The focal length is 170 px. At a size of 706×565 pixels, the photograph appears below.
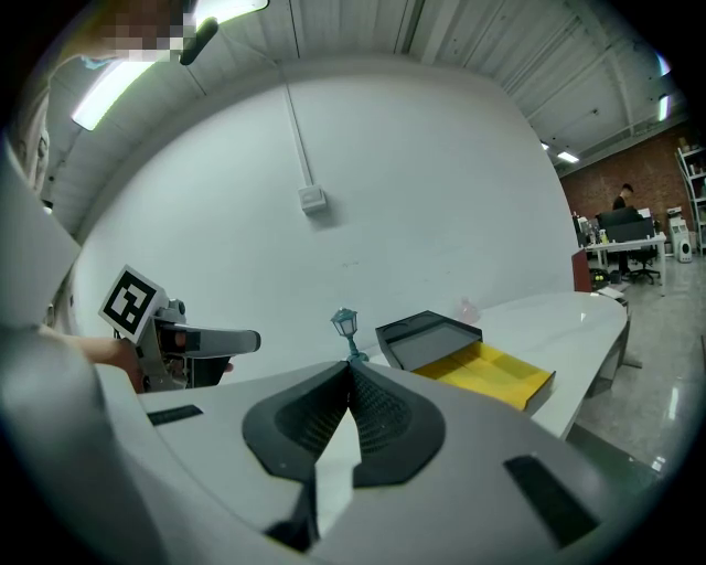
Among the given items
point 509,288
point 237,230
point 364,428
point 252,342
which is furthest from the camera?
point 509,288

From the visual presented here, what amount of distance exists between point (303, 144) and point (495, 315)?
1.018m

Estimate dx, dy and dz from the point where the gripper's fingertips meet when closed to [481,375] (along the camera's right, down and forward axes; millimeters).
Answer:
(270, 147, 164)

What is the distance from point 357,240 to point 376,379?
0.551 meters

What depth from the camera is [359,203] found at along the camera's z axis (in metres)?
0.595

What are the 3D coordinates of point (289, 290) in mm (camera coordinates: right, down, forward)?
(-238, 38, 577)

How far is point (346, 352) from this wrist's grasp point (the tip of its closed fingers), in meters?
0.528

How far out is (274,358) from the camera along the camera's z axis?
569 millimetres

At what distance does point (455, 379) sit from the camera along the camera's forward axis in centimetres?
29.7

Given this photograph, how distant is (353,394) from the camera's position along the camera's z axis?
96mm

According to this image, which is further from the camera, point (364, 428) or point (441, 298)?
point (441, 298)

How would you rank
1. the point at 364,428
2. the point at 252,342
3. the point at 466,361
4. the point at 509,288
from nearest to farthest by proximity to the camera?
the point at 364,428
the point at 252,342
the point at 466,361
the point at 509,288

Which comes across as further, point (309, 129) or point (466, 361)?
point (309, 129)

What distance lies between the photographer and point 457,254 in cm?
62.3

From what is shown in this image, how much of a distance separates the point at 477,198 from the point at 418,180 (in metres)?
0.310

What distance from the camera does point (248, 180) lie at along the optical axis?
0.568m

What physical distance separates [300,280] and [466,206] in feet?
2.514

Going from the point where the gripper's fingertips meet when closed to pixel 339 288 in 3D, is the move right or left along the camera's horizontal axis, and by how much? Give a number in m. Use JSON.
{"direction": "left", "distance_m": 0.051}

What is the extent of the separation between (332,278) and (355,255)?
11.7 cm

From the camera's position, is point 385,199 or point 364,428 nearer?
point 364,428

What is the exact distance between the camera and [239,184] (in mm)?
565

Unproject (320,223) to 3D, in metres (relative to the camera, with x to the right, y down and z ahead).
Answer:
(-0.128, -0.208, 0.585)

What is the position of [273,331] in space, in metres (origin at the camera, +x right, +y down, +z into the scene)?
(-0.308, 0.192, 0.571)

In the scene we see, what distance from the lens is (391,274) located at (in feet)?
1.977

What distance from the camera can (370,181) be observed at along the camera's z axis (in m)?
0.598

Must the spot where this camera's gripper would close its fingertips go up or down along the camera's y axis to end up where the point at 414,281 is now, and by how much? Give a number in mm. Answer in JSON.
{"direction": "up", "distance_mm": 46}

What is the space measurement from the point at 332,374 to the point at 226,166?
37.11 inches
